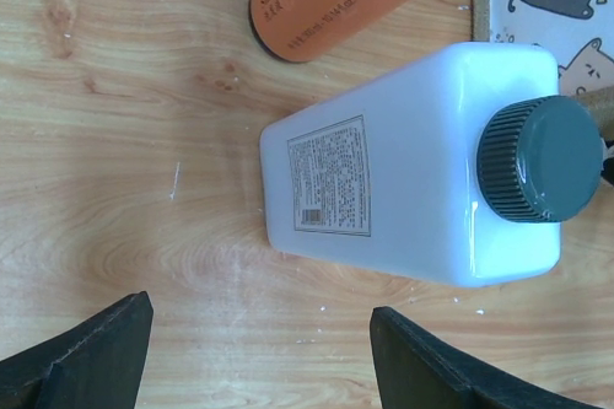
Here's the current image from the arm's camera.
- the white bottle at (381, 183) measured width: 70 mm
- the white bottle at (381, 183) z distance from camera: 175 mm
